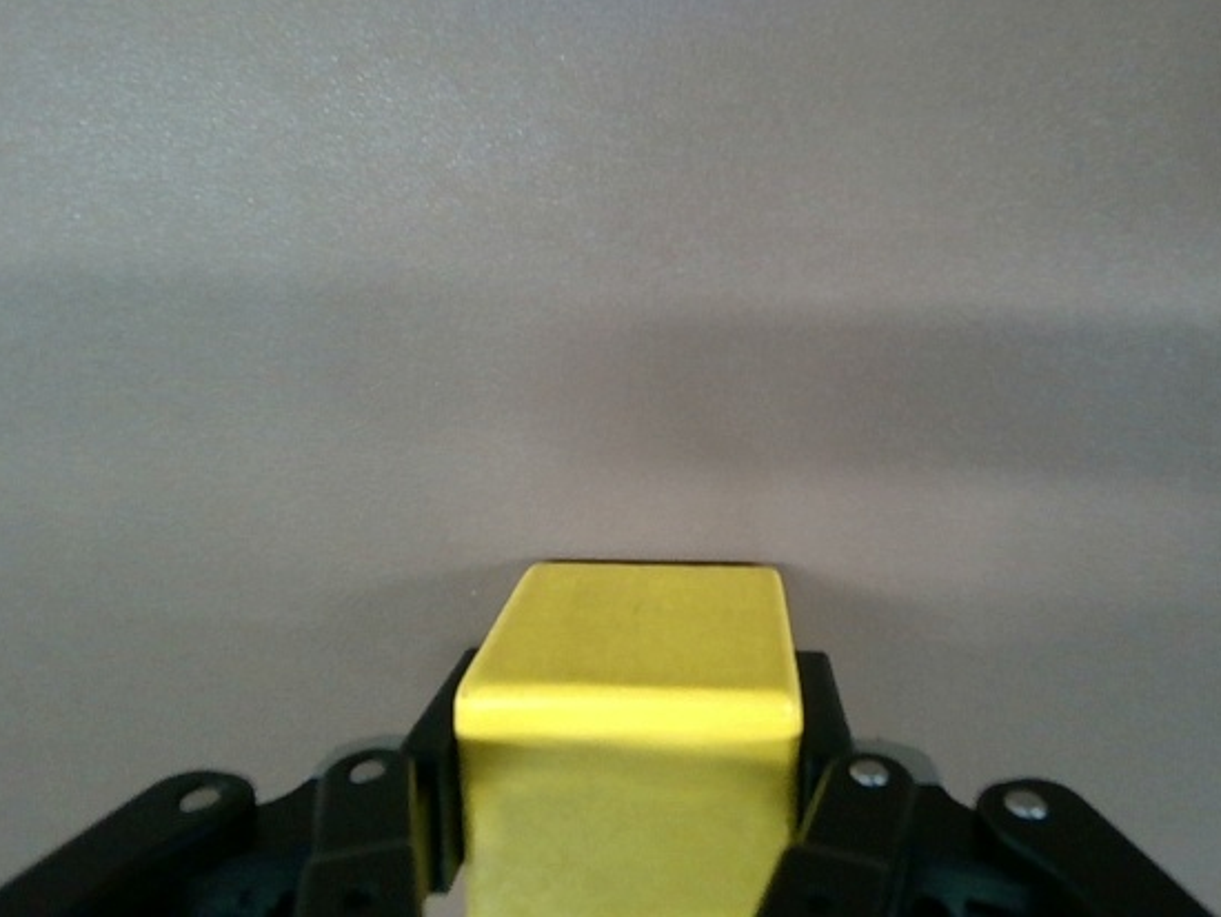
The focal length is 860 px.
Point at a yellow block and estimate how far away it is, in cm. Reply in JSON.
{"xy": [629, 696], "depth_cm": 12.4}
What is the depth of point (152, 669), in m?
0.17
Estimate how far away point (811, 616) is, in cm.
17.2
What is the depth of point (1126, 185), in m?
0.16
